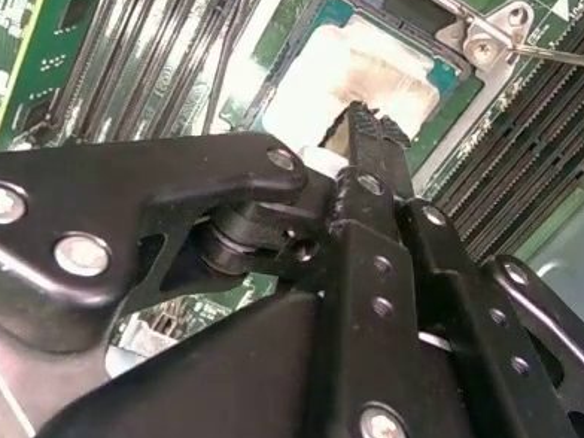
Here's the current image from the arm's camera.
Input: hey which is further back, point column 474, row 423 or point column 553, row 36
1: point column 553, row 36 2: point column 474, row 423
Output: 1: point column 553, row 36
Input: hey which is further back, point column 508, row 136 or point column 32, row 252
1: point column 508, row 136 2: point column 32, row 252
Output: 1: point column 508, row 136
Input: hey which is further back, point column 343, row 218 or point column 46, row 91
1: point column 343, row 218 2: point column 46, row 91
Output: 2: point column 46, row 91
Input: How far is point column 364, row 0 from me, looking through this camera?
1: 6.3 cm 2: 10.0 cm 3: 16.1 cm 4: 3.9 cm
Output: 3: 16.1 cm
